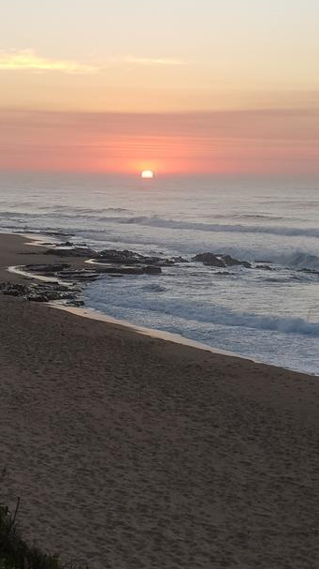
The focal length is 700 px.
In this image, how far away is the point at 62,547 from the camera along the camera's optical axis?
730 centimetres

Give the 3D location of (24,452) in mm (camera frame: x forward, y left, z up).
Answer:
(9921, 1912, -2377)

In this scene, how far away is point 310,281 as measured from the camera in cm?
3450

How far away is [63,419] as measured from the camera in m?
11.7

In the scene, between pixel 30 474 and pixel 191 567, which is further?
pixel 30 474

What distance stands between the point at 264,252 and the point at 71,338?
30485 millimetres

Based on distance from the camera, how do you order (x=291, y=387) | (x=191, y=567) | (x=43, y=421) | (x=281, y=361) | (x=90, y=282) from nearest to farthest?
(x=191, y=567) < (x=43, y=421) < (x=291, y=387) < (x=281, y=361) < (x=90, y=282)

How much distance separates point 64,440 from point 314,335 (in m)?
12.8

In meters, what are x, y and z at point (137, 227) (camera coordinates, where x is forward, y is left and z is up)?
(68.98, 2.11, 5.58)

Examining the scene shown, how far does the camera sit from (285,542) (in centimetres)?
805

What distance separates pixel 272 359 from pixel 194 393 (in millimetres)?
4648

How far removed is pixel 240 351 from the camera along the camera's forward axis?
62.0ft

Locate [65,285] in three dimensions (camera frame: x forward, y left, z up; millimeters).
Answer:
(29839, 3977, -41)

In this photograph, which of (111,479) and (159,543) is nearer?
(159,543)

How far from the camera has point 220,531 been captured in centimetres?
815

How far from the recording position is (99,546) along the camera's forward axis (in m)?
7.46

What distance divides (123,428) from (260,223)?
62.2 meters

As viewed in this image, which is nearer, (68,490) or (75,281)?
(68,490)

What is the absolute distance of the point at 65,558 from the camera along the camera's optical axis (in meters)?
7.07

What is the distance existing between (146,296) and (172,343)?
9.13 meters

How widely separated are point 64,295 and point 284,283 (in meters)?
11.6

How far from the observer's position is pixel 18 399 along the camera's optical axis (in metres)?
12.5

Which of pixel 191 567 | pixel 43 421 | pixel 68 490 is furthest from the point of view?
pixel 43 421
